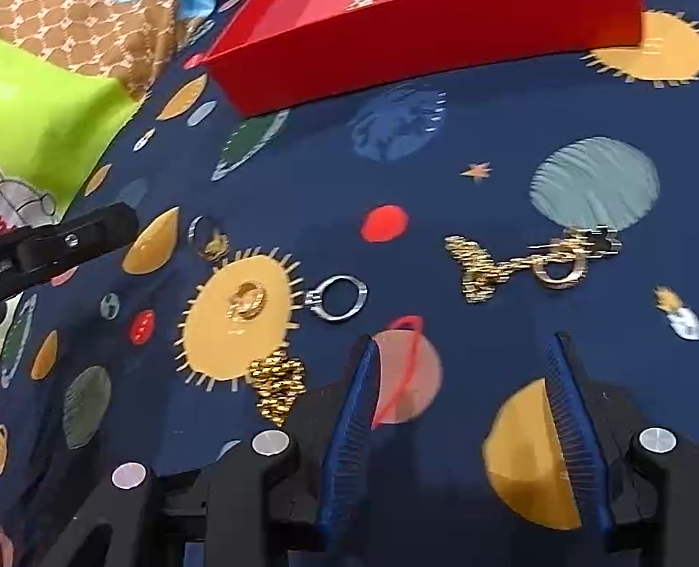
> distance from camera to the spot at (x=489, y=110)? Give it in centimetres. Use a full sentence.
From the viewpoint of this photo, the spot at (x=489, y=110) is 21.0 centimeters away.
> Which is farther away in this picture, the spot at (x=399, y=276) or the spot at (x=183, y=222)? Use a full sentence.
Of the spot at (x=399, y=276) and the spot at (x=183, y=222), the more distant from the viewpoint is the spot at (x=183, y=222).
> Does the spot at (x=606, y=229) or the spot at (x=670, y=462) sit farther from the camera? Use a full sentence.
Between the spot at (x=606, y=229) and the spot at (x=670, y=462), the greater distance from the camera belongs to the spot at (x=606, y=229).
> At what distance from the camera does the spot at (x=348, y=56) appear? Give it in centimetres. Use a full sentence.
The spot at (x=348, y=56) appears at a camera distance of 23.8 centimeters.
> If I drew a straight line from the spot at (x=489, y=110) to the spot at (x=670, y=462), how long would it be? Give it in centimetres. Use a full sentence.
From the spot at (x=489, y=110) to the spot at (x=670, y=462) it is 18.4 centimeters.
> How far off is the spot at (x=272, y=557) from whoever took this picture? Give it in centimetres. Use a full sentence.
The estimated depth of the spot at (x=272, y=557) from the camera is 6.4 centimeters.
